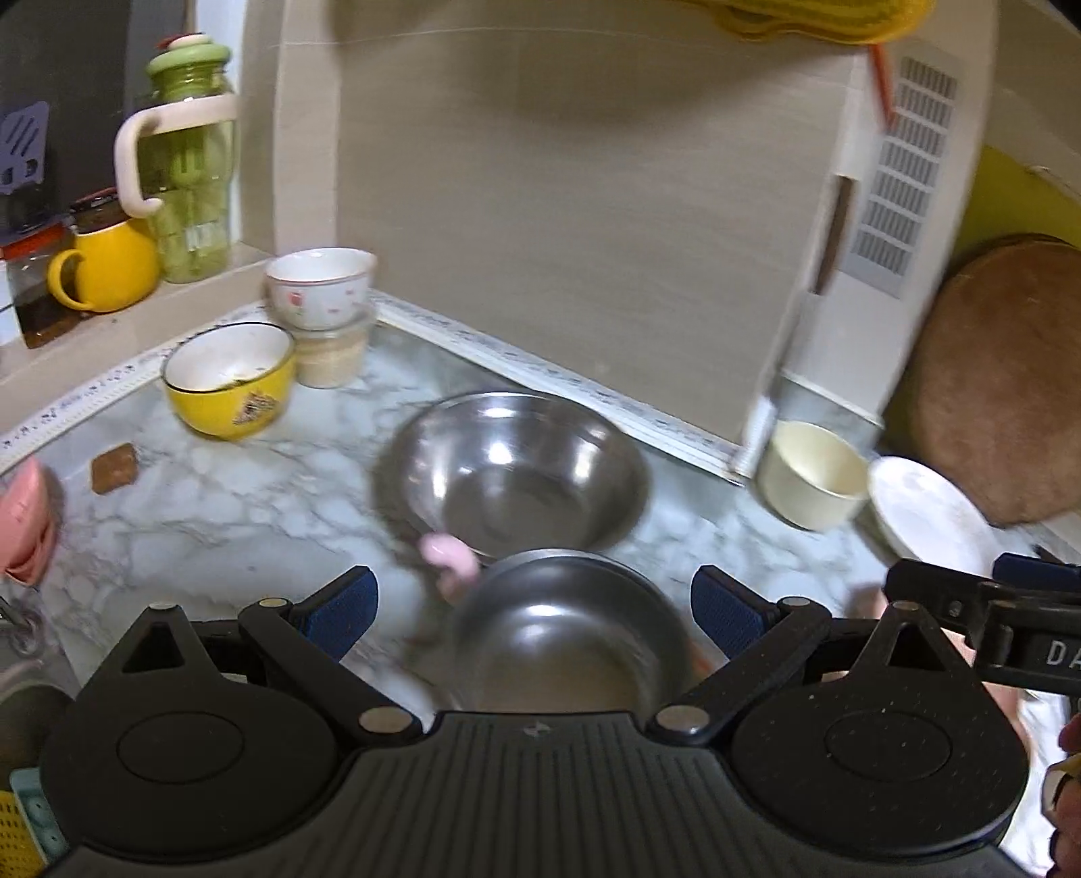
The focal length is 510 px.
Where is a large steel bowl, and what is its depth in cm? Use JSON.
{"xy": [508, 471], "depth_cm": 43.0}
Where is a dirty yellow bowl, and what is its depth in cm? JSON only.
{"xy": [219, 394], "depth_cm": 35.3}
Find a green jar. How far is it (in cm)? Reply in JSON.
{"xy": [186, 169], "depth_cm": 34.5}
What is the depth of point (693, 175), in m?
0.30
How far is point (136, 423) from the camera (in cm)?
38.9
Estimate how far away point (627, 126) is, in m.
0.31
